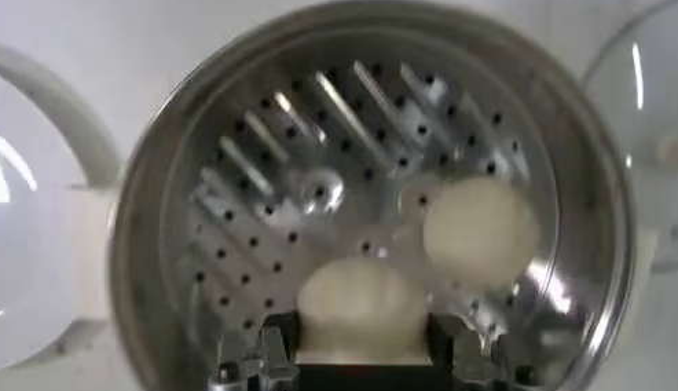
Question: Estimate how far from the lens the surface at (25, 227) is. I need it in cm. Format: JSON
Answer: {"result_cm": 43.2}

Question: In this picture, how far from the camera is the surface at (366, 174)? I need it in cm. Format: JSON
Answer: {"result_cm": 30.8}

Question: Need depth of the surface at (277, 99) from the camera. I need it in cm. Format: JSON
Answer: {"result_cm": 29.1}

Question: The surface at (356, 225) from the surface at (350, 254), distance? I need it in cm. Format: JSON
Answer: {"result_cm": 2.1}

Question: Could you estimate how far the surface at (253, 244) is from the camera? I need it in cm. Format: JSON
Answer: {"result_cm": 31.4}

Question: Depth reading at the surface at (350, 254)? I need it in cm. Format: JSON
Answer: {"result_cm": 31.7}

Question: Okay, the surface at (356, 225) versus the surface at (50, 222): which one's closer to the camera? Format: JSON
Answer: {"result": "surface at (356, 225)"}

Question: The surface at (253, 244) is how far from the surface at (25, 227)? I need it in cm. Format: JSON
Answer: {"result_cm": 27.1}

